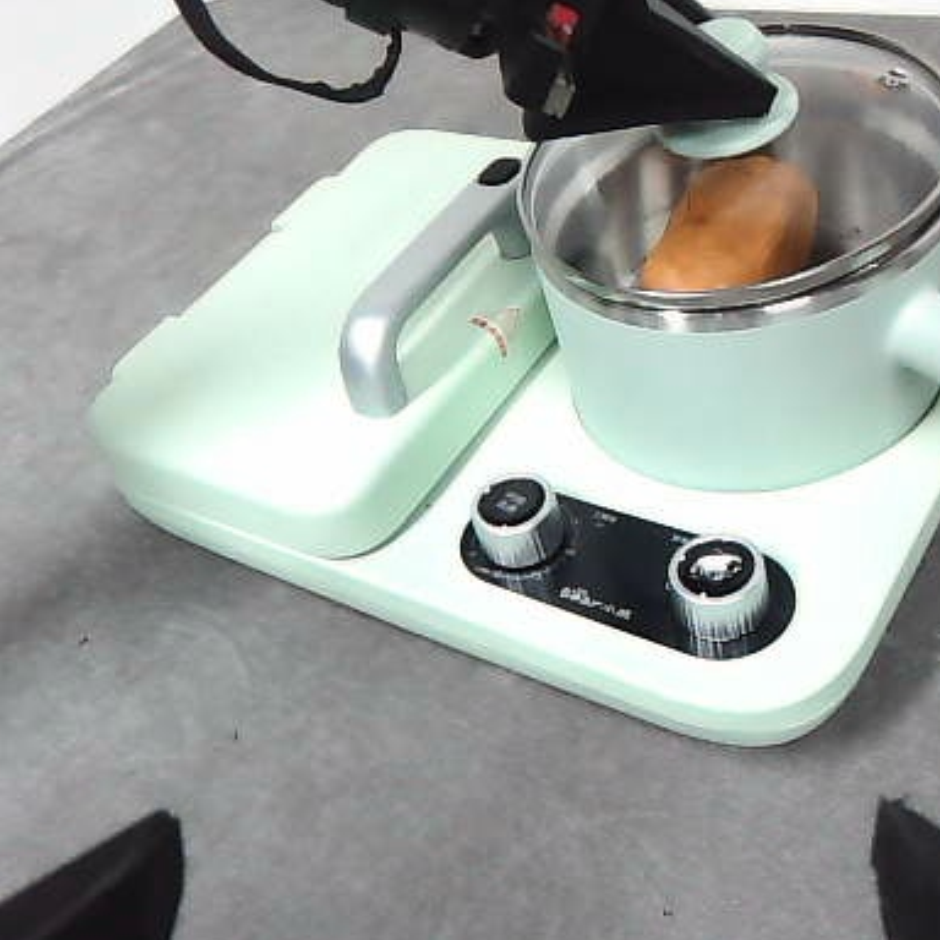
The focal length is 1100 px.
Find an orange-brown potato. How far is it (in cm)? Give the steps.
Location: (742, 221)
Edge pixels: (669, 222), (816, 222)
Size in pixels = 816 - 669 = 147 px
Real size ≈ 5.5 cm
Distance from the camera = focal length × real size / size in pixels = 1100 × 5.5 / 147 = 41.2 cm
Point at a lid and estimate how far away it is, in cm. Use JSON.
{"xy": [880, 128], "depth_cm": 41.2}
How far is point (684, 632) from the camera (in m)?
0.384
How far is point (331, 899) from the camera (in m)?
0.409
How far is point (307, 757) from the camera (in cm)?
45.3
